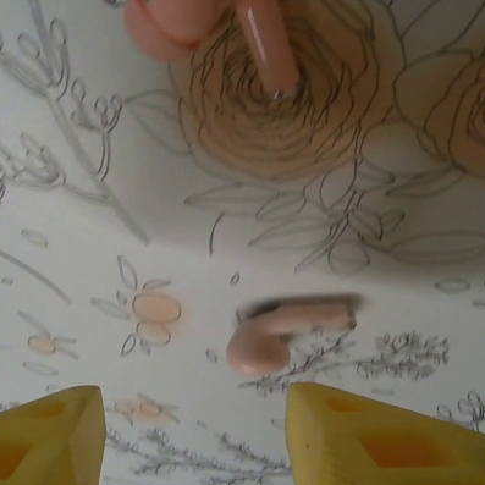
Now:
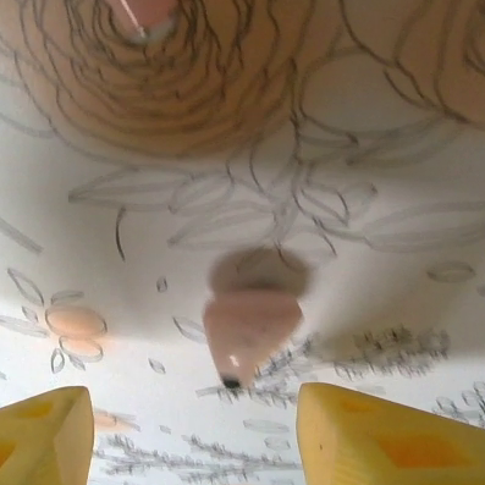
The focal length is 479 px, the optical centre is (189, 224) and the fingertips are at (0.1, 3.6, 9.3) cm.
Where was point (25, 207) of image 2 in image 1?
[149, 206]
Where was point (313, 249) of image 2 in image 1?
[354, 258]
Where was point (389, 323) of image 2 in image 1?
[404, 327]
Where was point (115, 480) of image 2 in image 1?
[139, 483]
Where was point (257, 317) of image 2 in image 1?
[303, 314]
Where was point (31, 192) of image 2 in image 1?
[157, 195]
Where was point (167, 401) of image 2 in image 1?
[211, 393]
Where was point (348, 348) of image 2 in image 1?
[370, 349]
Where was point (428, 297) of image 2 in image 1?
[434, 305]
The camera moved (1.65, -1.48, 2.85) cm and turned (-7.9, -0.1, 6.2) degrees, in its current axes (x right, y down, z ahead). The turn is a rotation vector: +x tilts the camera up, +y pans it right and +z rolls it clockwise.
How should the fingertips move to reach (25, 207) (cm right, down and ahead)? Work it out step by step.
Match in image 1: (149, 206)
Lens distortion: small
With the camera's turn undone = (149, 206) rotated by (7.9, 0.1, -6.2) degrees = (144, 144)
Disparity in x = 144 - 25 = 119 px
Pixels from centre = 144 - 189 = -45 px
Depth = (focal length * move right - pixels from centre * move ahead) / disparity = (479 * 1.65 - (-45) * 2.85) / 119 = (790.35 - (-128.25)) / 119 = 918.6 / 119 = 7.7 cm
Right of the camera = (x - centre x) * depth / focal length = (25 - 189) * 7.7 / 479 = -2.6 cm
Down from the camera = (y - centre y) * depth / focal length = (207 - 224) * 7.7 / 479 = -0.3 cm
From the fingertips = (right, down, depth) - fingertips = (-2.6, -0.3, 7.7) - (0.1, 3.6, 9.3) = (-2.7, -3.9, -1.6) cm
Between the fingers? no
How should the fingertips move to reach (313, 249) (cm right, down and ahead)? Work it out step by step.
Match in image 1: (354, 258)
Lens distortion: small
With the camera's turn undone = (354, 258) rotated by (7.9, 0.1, -6.2) degrees = (354, 174)
Disparity in y = 174 - 249 = -75 px
Pixels from centre = 174 - 224 = -50 px
Depth = (focal length * move down - pixels from centre * move ahead) / disparity = (479 * (-1.48) - (-50) * 2.85) / (-75) = (-708.92 - (-142.5)) / (-75) = -566.42 / (-75) = 7.6 cm
Right of the camera = (x - centre x) * depth / focal length = (313 - 189) * 7.6 / 479 = 2.0 cm
Down from the camera = (y - centre y) * depth / focal length = (249 - 224) * 7.6 / 479 = 0.4 cm
From the fingertips = (right, down, depth) - fingertips = (2.0, 0.4, 7.6) - (0.1, 3.6, 9.3) = (1.9, -3.2, -1.7) cm
Between the fingers? no
